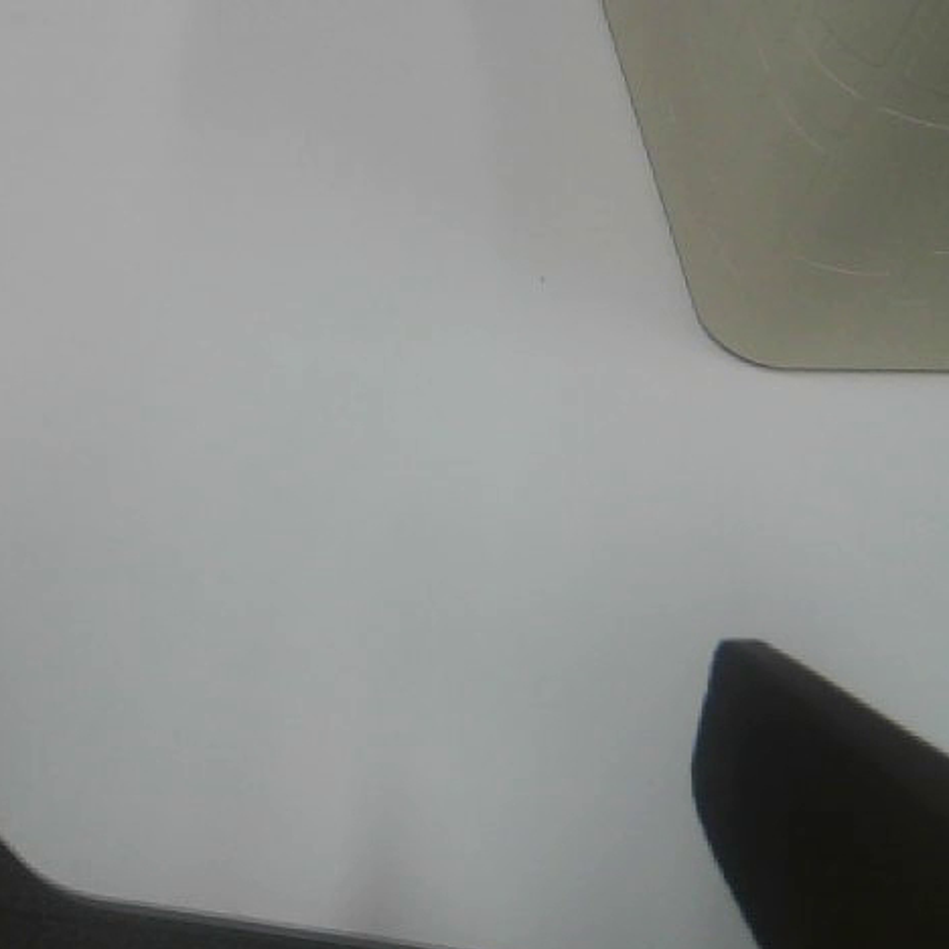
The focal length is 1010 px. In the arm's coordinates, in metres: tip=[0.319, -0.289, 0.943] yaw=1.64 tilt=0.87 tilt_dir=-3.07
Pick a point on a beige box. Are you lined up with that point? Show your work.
Beige box: at (824, 165)
Spot straight below the gripper: (322, 897)
Error right in the image ≈ 0.165 m
Error up in the image ≈ 0.214 m
Image right, in the arm's axes = (cos(yaw), sin(yaw)) = (cos(1.64), sin(1.64)) = (-0.069, 0.998)
Image up, in the arm's axes = (-sin(yaw), cos(yaw)) = (-0.998, -0.069)
Move = error right × image right + error up × image up = 0.165 × (-0.069, 0.998) + 0.214 × (-0.998, -0.069) = (-0.225, 0.150) m
Goal = tip + move = (0.319, -0.289) + (-0.225, 0.150) = (0.094, -0.139) m
Length of the move = √((-0.225)² + 0.150²) = 0.270 m
Lined up (within 0.02 m)? 0.270 ≥ 0.02, so no
